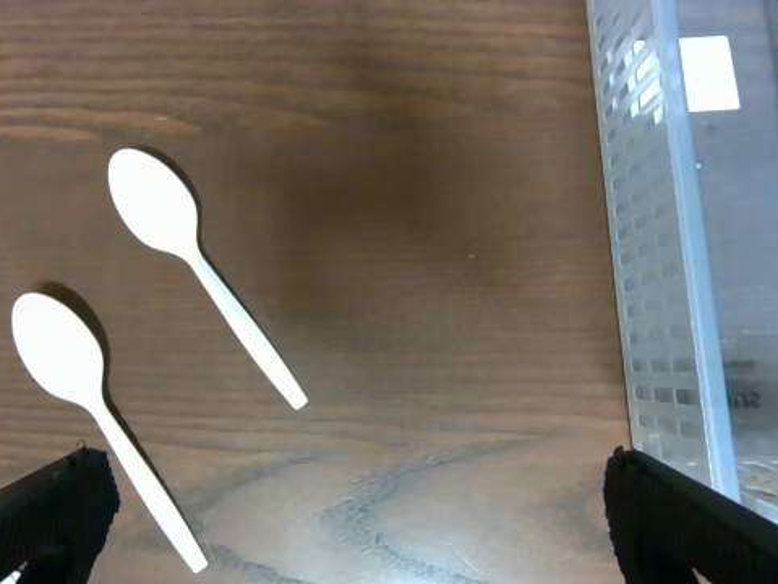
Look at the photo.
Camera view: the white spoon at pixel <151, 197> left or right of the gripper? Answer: Should be left.
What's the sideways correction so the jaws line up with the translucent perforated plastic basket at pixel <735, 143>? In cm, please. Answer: Best guess: 21.3 cm to the right.
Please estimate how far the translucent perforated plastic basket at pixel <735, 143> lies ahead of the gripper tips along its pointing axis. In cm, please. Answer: Still 22.7 cm.
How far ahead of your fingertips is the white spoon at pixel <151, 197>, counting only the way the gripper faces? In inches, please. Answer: Roughly 8.5 in.
